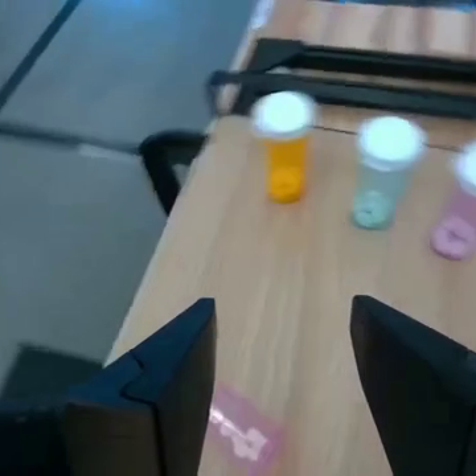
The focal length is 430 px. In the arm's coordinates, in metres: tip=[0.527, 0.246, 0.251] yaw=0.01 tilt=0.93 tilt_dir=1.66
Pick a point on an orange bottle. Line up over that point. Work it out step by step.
Orange bottle: at (287, 150)
Where the gripper would land: (292, 404)
Gap right in the picture ≈ 0.006 m
Gap up in the picture ≈ 0.110 m
Picture right, in the arm's axes = (cos(yaw), sin(yaw)) = (cos(0.01), sin(0.01)) = (1.000, 0.010)
Picture up, in the arm's axes = (-sin(yaw), cos(yaw)) = (-0.010, 1.000)
Move = gap right * picture right + gap up * picture up = 0.006 * (1.000, 0.010) + 0.110 * (-0.010, 1.000) = (0.005, 0.110) m
Goal = tip + move = (0.527, 0.246) + (0.005, 0.110) = (0.532, 0.356) m
Distance to move = sqrt(0.005^2 + 0.110^2) = 0.110 m
Already lined up (within 0.02 m)? 0.110 >= 0.02, so no
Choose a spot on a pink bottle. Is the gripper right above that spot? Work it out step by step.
Pink bottle: at (471, 214)
Where the gripper would land: (292, 404)
Gap right in the picture ≈ 0.088 m
Gap up in the picture ≈ 0.074 m
Picture right, in the arm's axes = (cos(yaw), sin(yaw)) = (cos(0.01), sin(0.01)) = (1.000, 0.010)
Picture up, in the arm's axes = (-sin(yaw), cos(yaw)) = (-0.010, 1.000)
Move = gap right * picture right + gap up * picture up = 0.088 * (1.000, 0.010) + 0.074 * (-0.010, 1.000) = (0.087, 0.075) m
Goal = tip + move = (0.527, 0.246) + (0.087, 0.075) = (0.614, 0.321) m
Distance to move = sqrt(0.087^2 + 0.075^2) = 0.115 m
Lined up (within 0.02 m)? 0.115 >= 0.02, so no
